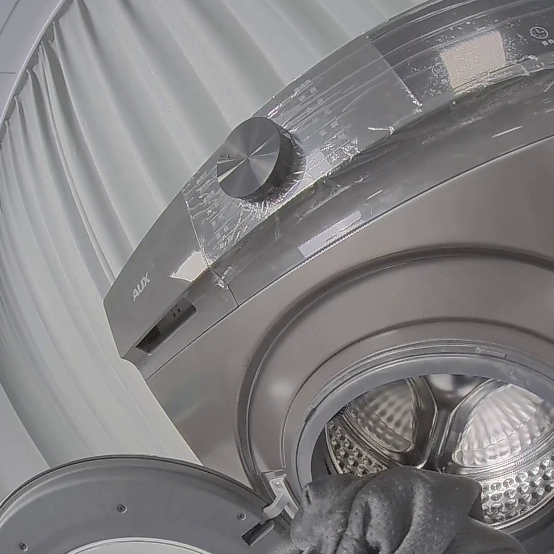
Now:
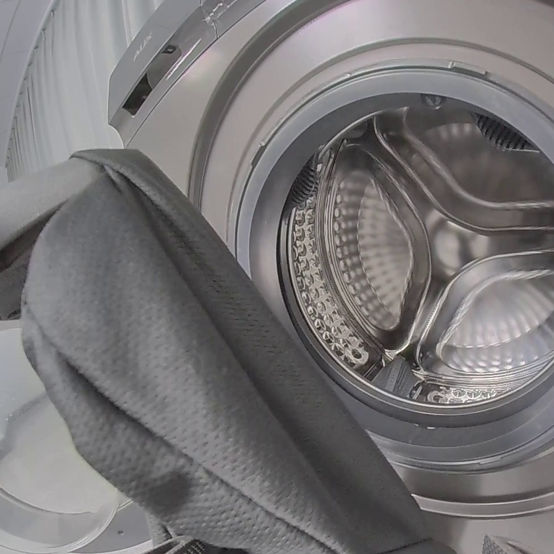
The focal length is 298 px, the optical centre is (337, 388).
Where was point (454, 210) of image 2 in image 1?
hidden
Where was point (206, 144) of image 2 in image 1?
[247, 396]
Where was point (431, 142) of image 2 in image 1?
hidden
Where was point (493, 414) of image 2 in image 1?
[528, 530]
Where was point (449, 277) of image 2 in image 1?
[449, 400]
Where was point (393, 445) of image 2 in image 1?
out of view
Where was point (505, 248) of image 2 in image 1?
hidden
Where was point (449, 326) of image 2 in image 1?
[459, 439]
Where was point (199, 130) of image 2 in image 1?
[237, 387]
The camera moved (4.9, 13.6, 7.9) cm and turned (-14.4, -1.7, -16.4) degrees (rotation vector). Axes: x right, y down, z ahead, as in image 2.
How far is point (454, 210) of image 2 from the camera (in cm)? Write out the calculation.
In image 1: hidden, so can't triangulate
Depth ~ 37.9 cm
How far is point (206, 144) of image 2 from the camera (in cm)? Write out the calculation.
In image 1: (247, 396)
Lens distortion: too large to triangulate
Depth ~ 21.4 cm
